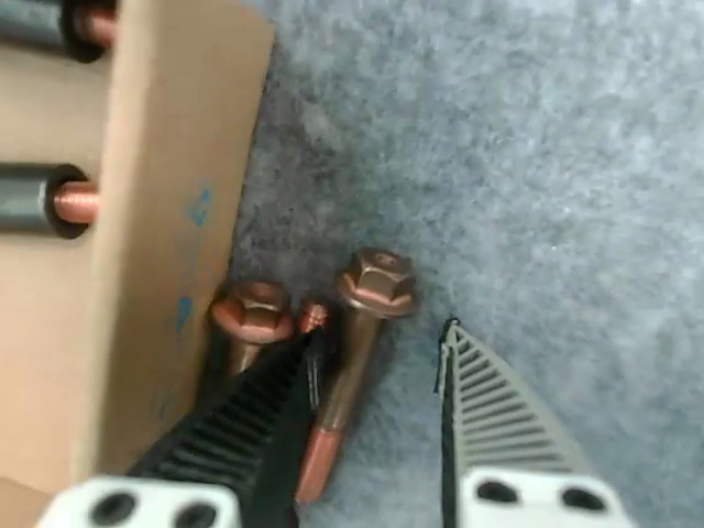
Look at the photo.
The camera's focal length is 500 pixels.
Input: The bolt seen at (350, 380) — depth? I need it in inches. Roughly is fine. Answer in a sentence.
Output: The camera sees the bolt seen at (350, 380) at a depth of 5 inches.
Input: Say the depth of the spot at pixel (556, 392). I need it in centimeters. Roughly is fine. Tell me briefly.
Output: The spot at pixel (556, 392) sits 12 centimeters from the camera.
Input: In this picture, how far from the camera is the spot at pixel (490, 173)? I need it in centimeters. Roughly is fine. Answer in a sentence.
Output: From the lens, the spot at pixel (490, 173) is about 11 centimeters away.
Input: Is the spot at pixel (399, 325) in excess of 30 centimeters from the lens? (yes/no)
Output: No
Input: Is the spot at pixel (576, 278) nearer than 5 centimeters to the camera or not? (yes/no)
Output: No
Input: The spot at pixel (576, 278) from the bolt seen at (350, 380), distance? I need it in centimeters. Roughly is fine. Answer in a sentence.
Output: As the crow flies, the spot at pixel (576, 278) to the bolt seen at (350, 380) is 6 centimeters.
